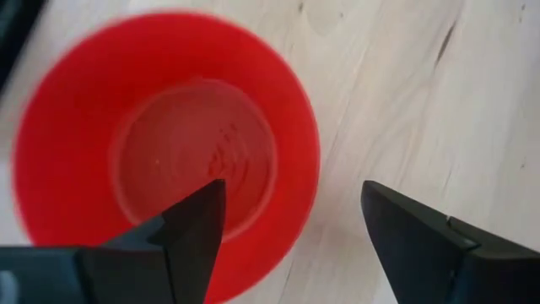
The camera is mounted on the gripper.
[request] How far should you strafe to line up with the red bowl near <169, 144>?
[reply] 75 millimeters to the left to line up with the red bowl near <169, 144>.
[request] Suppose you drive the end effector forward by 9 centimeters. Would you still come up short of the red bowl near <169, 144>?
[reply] No.
